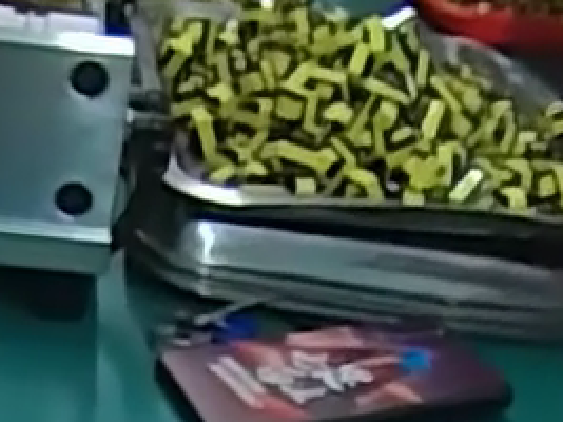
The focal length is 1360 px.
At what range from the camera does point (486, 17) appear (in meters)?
1.323

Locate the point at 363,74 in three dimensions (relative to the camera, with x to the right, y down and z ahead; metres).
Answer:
(0.048, -0.079, 0.792)

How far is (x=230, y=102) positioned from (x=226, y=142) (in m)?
0.036

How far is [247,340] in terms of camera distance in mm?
654

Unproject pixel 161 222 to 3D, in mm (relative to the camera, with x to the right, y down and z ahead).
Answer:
(-62, 6, 700)

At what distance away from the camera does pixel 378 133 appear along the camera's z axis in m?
0.758

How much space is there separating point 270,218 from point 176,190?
5.7 cm

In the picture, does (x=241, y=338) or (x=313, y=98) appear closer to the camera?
(x=241, y=338)

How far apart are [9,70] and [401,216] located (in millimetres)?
233

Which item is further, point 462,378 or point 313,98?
point 313,98

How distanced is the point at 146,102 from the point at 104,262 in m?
0.084

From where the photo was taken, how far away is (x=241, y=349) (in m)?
0.648

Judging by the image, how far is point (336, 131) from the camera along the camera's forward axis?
2.478 feet

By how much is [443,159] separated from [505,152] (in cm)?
7.5

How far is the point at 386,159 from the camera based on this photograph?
752 mm

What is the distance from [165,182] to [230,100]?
5.09 inches

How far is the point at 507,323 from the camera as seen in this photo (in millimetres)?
736

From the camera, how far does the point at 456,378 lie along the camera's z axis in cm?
65.6

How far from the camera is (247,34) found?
2.956ft

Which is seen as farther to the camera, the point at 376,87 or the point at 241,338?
the point at 376,87

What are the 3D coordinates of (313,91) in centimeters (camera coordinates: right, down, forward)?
(1.8, -6.7, 76.6)
